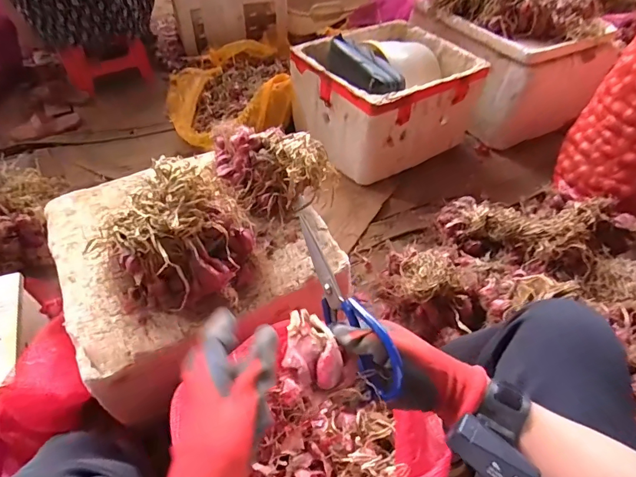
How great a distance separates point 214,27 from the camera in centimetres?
173.8

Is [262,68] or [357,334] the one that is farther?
[262,68]

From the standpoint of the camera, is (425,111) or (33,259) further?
(425,111)

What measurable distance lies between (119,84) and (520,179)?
5.283 ft

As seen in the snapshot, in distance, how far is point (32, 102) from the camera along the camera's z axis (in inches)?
59.60

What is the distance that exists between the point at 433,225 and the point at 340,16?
135.8cm

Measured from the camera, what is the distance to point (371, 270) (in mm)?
1069

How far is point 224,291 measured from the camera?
582 mm

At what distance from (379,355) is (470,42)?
4.538 feet

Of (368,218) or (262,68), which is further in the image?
(262,68)

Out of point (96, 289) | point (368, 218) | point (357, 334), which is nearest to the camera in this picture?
point (357, 334)

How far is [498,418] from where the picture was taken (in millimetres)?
353

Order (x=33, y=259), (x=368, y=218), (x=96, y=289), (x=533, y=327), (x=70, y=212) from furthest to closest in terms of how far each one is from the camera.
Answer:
(x=368, y=218), (x=33, y=259), (x=70, y=212), (x=96, y=289), (x=533, y=327)

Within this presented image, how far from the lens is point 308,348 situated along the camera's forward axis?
1.207ft

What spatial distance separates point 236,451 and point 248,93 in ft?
4.403

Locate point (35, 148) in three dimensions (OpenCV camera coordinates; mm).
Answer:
(-939, -301, 1329)

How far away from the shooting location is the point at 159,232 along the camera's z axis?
0.543 m

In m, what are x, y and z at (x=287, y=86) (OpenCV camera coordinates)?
(-0.102, -0.512, 1.351)

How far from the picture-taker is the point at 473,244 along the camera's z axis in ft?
3.469

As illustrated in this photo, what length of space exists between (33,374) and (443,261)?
0.800 meters

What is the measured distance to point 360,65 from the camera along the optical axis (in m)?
1.153

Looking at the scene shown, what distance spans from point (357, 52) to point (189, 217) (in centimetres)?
85.7

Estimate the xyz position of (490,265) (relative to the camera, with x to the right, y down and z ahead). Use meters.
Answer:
(0.439, 0.070, 1.019)
